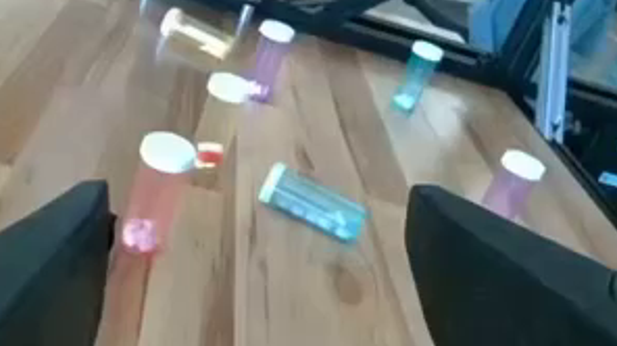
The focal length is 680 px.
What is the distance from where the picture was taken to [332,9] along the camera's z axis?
72.4cm

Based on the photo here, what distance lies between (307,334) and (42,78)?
10.13 inches

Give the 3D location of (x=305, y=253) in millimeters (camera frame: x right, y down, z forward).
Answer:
(-3, 45, 400)

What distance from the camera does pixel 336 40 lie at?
29.12 inches

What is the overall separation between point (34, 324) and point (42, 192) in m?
0.307

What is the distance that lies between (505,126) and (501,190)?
23.8 cm

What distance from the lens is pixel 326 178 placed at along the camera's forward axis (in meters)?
0.481

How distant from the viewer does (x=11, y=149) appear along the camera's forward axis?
0.373 meters

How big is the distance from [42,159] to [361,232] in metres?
0.200

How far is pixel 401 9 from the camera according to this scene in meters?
0.830

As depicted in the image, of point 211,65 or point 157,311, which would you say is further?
point 211,65

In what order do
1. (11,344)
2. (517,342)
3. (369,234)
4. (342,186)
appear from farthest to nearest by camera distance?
(342,186) > (369,234) > (517,342) > (11,344)

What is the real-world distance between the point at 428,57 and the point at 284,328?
37.3 centimetres

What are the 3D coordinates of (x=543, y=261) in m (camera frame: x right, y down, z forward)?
(0.027, 0.010, 0.084)

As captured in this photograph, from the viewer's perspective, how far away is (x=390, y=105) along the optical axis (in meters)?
0.638

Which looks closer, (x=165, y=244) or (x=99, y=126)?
(x=165, y=244)

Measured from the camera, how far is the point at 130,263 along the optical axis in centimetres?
33.6

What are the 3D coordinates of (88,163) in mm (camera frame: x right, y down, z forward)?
(-131, -5, 390)

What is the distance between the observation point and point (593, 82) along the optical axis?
85.7 centimetres

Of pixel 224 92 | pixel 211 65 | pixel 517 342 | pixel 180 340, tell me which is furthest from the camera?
pixel 211 65

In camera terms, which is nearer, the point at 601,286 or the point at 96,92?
the point at 601,286

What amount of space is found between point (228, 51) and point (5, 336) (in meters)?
0.554

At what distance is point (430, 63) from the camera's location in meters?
0.645
